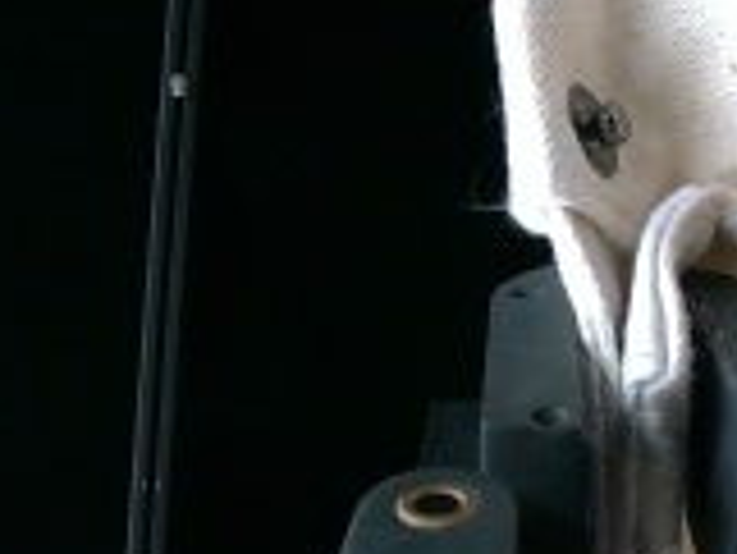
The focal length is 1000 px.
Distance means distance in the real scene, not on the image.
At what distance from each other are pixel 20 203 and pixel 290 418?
0.389 m

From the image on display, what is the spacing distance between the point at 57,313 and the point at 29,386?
0.286ft

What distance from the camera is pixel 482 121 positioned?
4.248 ft

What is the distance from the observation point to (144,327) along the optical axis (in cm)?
121.4

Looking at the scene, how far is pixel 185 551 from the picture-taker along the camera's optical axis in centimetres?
122.6

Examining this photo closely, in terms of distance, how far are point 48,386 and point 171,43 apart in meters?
0.416

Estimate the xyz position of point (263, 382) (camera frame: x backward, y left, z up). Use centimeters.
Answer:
(-124.2, 12.1, -12.8)

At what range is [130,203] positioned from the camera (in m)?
1.208

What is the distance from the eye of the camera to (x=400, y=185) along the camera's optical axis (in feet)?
4.172

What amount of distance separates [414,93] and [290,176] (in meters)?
0.189

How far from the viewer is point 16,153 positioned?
1184 millimetres

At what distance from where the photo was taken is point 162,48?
3.956 ft

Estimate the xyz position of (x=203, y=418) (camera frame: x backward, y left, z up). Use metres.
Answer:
(-1.230, 0.188, -0.169)

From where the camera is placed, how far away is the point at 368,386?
126.6cm

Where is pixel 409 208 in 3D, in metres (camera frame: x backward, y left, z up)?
(-1.273, -0.057, 0.087)

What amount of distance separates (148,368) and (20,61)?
368 millimetres

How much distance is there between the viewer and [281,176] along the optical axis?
1240 millimetres

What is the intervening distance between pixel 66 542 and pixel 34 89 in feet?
1.684
